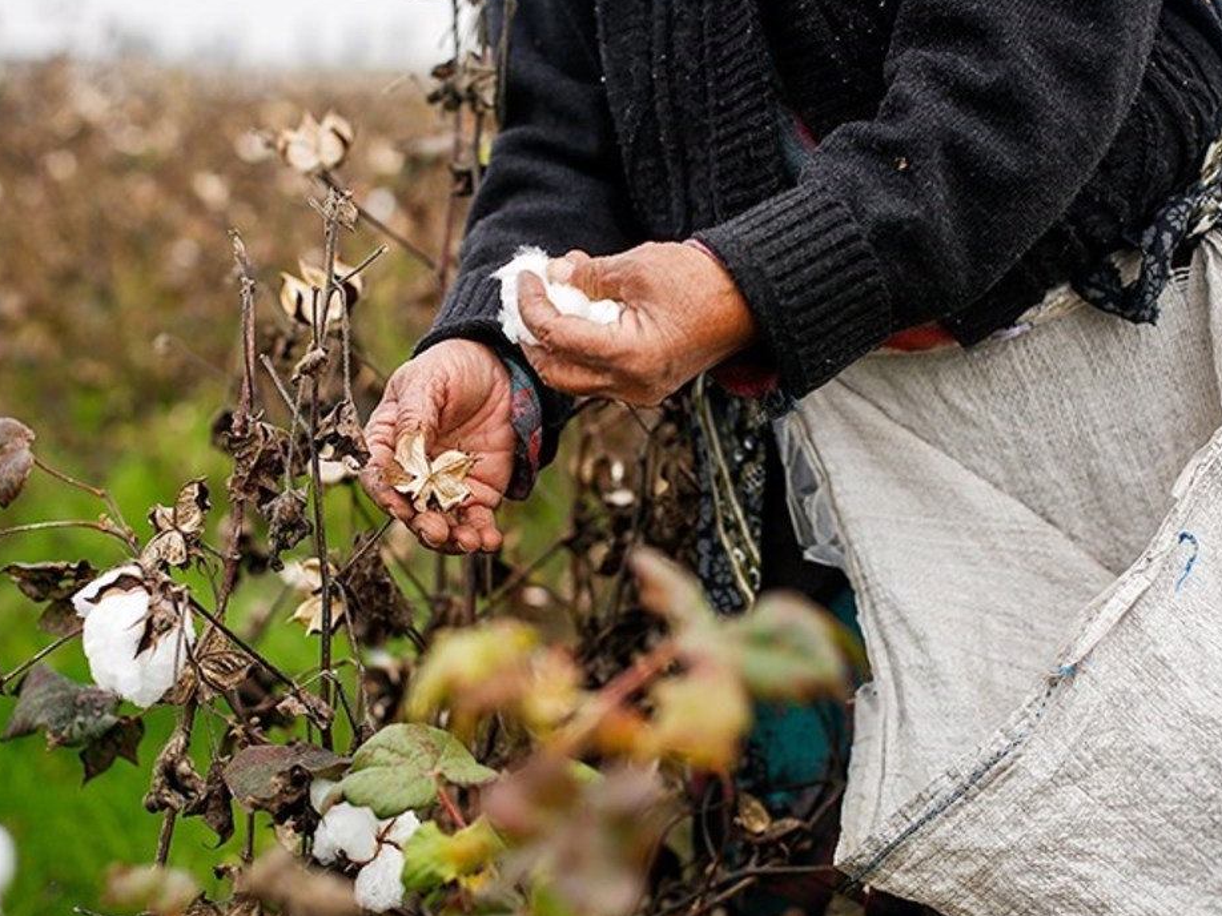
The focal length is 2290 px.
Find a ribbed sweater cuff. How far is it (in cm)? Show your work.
Position in the image: (806, 282)
Edges: (763, 201), (847, 365)
Apparent size = √((847 - 763)² + (365 - 201)²) = 184 px
Real size ≈ 10.0 cm
Depth = focal length × real size / apparent size = 2290 × 10.0 / 184 = 124.5 cm
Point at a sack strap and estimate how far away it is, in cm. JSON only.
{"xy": [1189, 216], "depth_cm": 136.1}
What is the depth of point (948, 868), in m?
1.26
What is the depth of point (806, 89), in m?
1.41
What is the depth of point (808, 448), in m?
1.50
